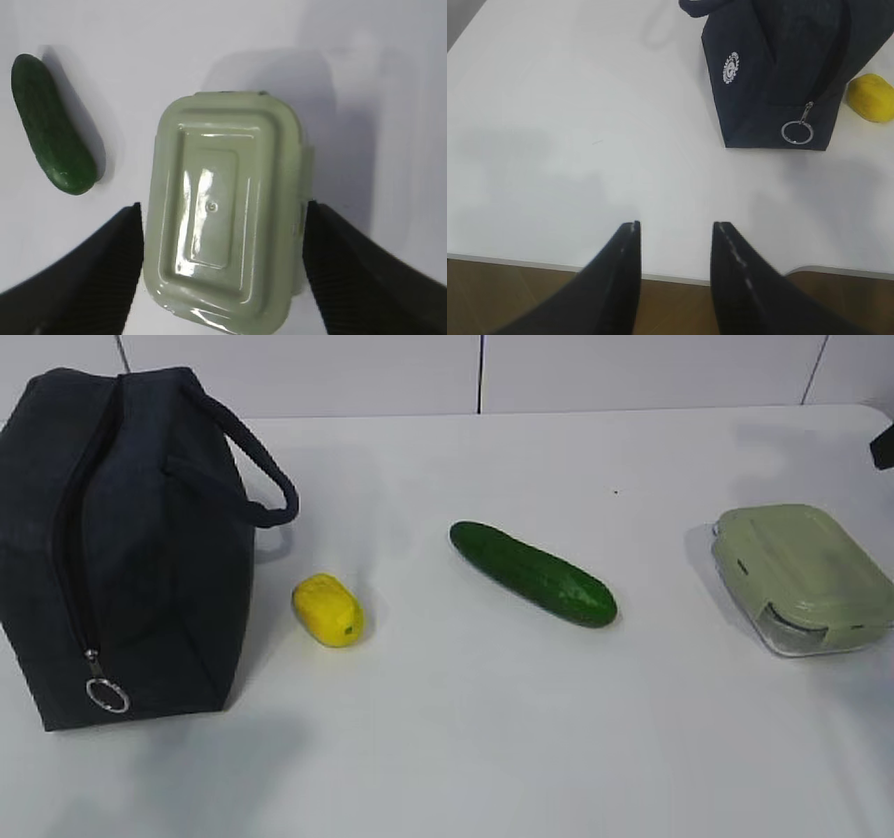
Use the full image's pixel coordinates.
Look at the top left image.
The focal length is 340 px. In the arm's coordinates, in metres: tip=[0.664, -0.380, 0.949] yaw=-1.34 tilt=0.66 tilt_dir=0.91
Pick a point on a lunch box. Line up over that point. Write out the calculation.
Lunch box: at (222, 217)
Going straight down, the gripper lands at: (276, 210)
Gap right in the image ≈ -0.032 m
Gap up in the image ≈ -0.006 m
Image right, in the arm's axes = (cos(yaw), sin(yaw)) = (cos(-1.34), sin(-1.34)) = (0.229, -0.973)
Image up, in the arm's axes = (-sin(yaw), cos(yaw)) = (0.973, 0.229)
Move = gap right * image right + gap up * image up = -0.032 * (0.229, -0.973) + (-0.006) * (0.973, 0.229) = (-0.013, 0.030) m
New position = tip + move = (0.664, -0.380) + (-0.013, 0.030) = (0.651, -0.350) m
Distance to move = sqrt((-0.013)^2 + 0.030^2) = 0.033 m
Already lined up (within 0.02 m)? 0.033 >= 0.02, so no
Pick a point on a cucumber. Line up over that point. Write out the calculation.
Cucumber: at (52, 136)
Going straight down, the gripper lands at: (276, 210)
Gap right in the image ≈ -0.215 m
Gap up in the image ≈ 0.055 m
Image right, in the arm's axes = (cos(yaw), sin(yaw)) = (cos(-1.34), sin(-1.34)) = (0.229, -0.973)
Image up, in the arm's axes = (-sin(yaw), cos(yaw)) = (0.973, 0.229)
Move = gap right * image right + gap up * image up = -0.215 * (0.229, -0.973) + 0.055 * (0.973, 0.229) = (0.004, 0.222) m
New position = tip + move = (0.664, -0.380) + (0.004, 0.222) = (0.668, -0.158) m
Distance to move = sqrt(0.004^2 + 0.222^2) = 0.222 m
Already lined up (within 0.02 m)? 0.222 >= 0.02, so no
